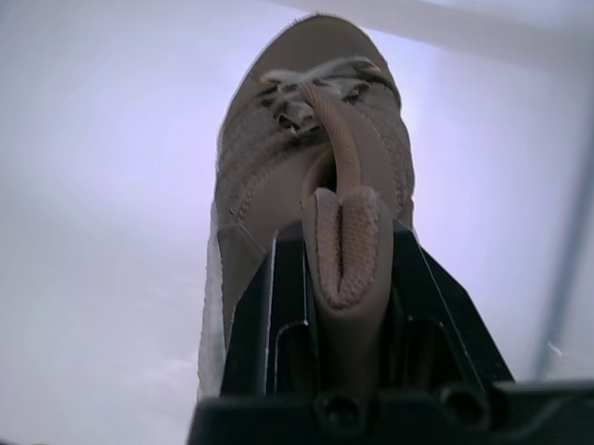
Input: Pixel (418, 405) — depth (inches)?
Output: 2.1 inches
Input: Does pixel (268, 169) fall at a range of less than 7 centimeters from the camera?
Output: no
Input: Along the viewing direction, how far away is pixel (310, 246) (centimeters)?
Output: 6.9 centimeters
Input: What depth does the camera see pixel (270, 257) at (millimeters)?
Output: 70 millimeters
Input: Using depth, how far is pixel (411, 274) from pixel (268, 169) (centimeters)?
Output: 5.6 centimeters
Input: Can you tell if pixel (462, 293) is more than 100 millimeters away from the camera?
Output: no
